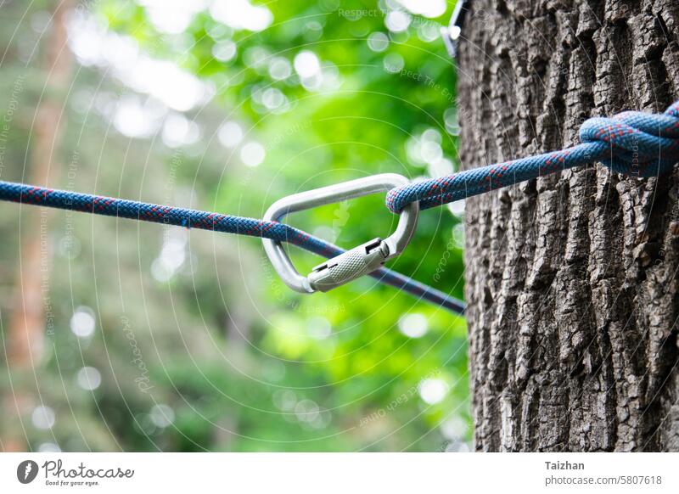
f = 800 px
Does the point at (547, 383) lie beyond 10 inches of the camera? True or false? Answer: true
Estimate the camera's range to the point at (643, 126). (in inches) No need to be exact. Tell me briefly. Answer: Looks like 19 inches.
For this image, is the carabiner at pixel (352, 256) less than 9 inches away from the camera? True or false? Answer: false
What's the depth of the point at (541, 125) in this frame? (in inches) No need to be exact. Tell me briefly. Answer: It's roughly 23 inches from the lens.
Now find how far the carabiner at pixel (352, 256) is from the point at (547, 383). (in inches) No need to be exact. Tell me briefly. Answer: Around 6 inches, point to point.
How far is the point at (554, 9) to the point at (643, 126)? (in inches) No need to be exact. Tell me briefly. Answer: Roughly 6 inches.
